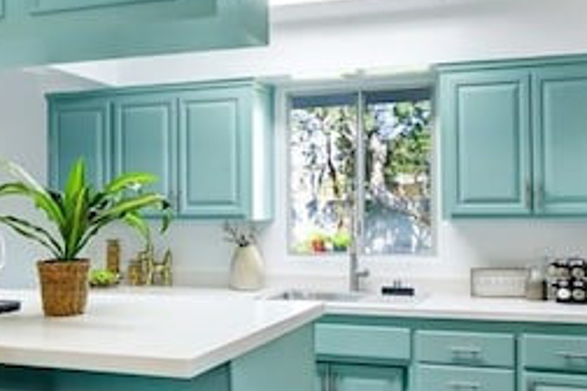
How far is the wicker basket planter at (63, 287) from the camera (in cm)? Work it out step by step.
Opposite edges: (63, 259), (63, 317)
Actual size ≈ 16.3 cm
Apparent size = 317 − 259 = 58 px
Focal length ≈ 690 px
Depth = focal length × actual size ÷ apparent size = 690 × 16.3 ÷ 58 = 193.9 cm
